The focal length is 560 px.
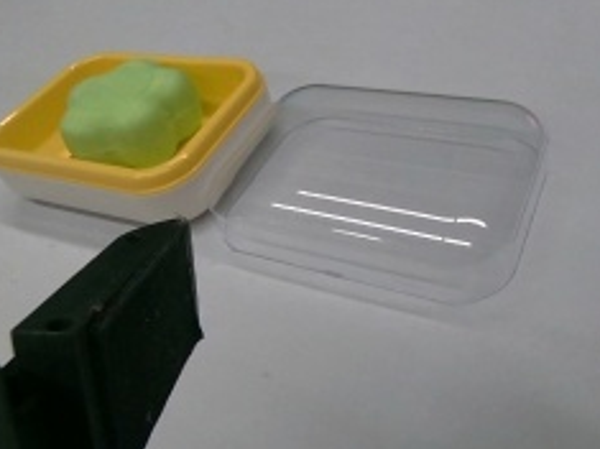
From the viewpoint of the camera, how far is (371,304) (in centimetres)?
20.6

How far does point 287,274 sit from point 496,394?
0.09 meters

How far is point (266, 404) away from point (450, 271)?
0.08 m

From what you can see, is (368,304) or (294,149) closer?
(368,304)

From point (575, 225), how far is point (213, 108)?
19.2 cm

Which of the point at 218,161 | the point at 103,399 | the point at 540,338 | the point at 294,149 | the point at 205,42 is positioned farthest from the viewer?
the point at 205,42

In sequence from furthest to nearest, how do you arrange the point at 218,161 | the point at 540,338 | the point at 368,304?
the point at 218,161
the point at 368,304
the point at 540,338

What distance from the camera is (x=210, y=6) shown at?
43.6cm

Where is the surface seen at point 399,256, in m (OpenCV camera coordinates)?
(0.040, 0.013, 0.217)

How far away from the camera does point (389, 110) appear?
0.28 m

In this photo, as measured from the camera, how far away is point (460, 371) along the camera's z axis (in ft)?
0.59

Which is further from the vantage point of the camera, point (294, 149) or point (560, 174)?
point (294, 149)

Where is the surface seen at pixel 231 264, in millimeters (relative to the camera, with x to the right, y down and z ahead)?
(-28, 17, 239)

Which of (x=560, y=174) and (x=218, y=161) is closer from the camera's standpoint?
(x=560, y=174)

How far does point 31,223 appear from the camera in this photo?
0.974 ft

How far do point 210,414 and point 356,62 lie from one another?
0.22 meters

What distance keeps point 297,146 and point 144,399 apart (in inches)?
8.44

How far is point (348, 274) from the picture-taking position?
0.715 ft

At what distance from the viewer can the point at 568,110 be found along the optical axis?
252mm

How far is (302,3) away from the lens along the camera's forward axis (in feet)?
1.31

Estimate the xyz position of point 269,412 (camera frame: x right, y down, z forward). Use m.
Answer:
(-0.010, 0.063, 0.188)

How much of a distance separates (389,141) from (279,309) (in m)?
0.10

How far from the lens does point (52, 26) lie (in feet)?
1.58
